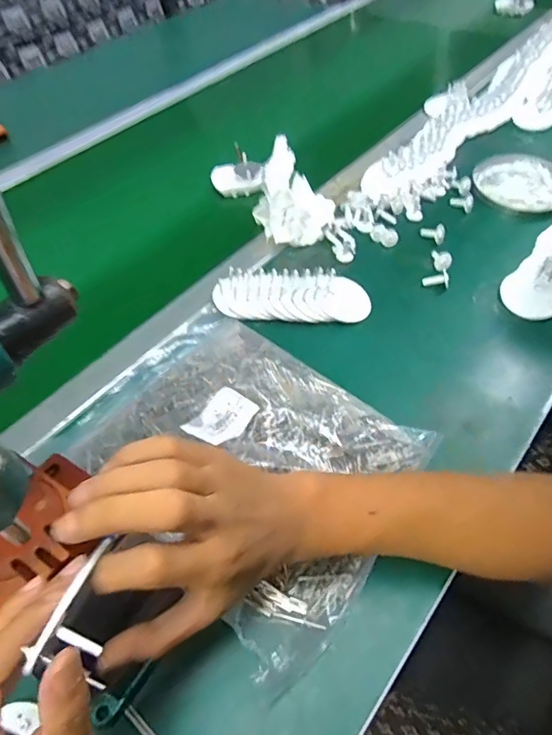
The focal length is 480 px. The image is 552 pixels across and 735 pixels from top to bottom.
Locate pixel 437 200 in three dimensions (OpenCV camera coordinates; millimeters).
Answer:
(218, -225, 652)

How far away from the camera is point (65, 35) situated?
1994mm

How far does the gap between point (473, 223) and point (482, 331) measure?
17.5 cm

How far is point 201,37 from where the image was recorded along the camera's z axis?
2.06 m

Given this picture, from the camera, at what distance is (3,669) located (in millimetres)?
202

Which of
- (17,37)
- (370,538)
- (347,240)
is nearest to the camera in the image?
(370,538)

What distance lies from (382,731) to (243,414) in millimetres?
307

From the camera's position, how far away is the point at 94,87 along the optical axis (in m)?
1.81

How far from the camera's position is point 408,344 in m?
0.51

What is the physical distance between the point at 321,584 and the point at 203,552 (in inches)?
6.40

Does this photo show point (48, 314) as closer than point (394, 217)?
Yes

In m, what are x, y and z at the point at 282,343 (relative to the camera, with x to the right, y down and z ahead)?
(0.007, -0.025, 0.509)

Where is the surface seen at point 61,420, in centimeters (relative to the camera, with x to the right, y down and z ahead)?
(-20.6, 5.1, 46.4)

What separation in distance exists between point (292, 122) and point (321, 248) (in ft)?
4.17

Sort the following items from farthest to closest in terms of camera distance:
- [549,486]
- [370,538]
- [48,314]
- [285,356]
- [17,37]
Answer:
[17,37] > [285,356] > [549,486] > [370,538] > [48,314]

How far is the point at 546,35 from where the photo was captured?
0.91m

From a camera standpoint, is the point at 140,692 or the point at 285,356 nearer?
the point at 140,692

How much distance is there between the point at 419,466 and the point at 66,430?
0.32 m

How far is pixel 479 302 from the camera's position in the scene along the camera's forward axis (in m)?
0.53

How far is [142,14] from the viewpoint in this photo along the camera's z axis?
86.67 inches

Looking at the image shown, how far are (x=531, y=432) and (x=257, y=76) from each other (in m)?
1.54

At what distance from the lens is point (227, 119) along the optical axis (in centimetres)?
169.0

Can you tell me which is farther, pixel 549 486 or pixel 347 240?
pixel 347 240
